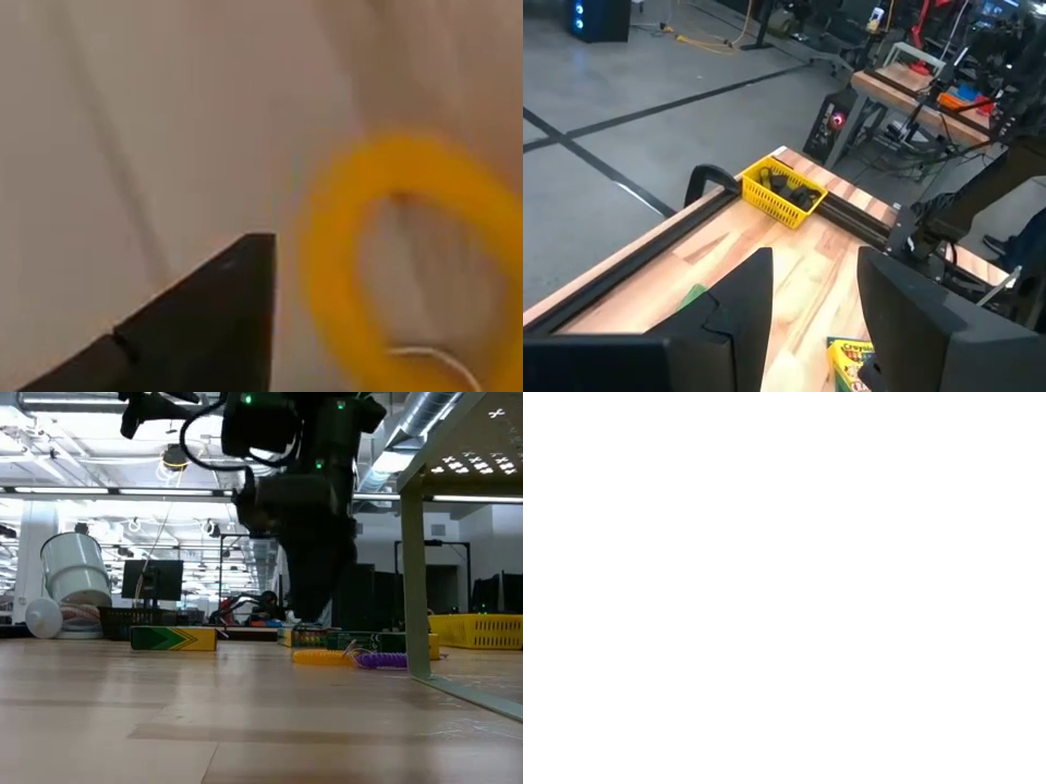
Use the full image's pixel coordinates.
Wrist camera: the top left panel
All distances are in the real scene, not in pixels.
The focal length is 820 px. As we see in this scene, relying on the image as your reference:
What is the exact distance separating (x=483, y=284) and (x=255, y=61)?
57 mm

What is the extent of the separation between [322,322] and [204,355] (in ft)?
0.270

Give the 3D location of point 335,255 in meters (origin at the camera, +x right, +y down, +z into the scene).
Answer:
(0.014, 0.010, 0.150)

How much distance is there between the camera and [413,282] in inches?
5.87

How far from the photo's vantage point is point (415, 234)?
0.480 feet

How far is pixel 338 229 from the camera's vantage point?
0.148 m

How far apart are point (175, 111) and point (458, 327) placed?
6.5 cm

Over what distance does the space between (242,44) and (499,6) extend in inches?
1.73

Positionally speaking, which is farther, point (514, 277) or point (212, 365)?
point (514, 277)

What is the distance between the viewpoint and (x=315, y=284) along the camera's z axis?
152 mm

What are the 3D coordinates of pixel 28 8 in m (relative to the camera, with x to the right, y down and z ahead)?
(-0.040, -0.033, 0.145)

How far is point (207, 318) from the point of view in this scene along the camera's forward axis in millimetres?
81

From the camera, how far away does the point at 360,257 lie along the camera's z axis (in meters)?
0.149

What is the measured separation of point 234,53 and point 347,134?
0.95 inches

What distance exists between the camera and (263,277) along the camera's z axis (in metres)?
0.096

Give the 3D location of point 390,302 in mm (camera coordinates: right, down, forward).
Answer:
(24, 19, 151)

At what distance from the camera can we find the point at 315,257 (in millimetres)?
150

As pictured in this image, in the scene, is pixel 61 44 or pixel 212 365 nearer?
pixel 212 365

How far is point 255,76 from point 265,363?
0.058 metres

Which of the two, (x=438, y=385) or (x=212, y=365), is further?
(x=438, y=385)

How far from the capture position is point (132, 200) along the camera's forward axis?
6.01 inches
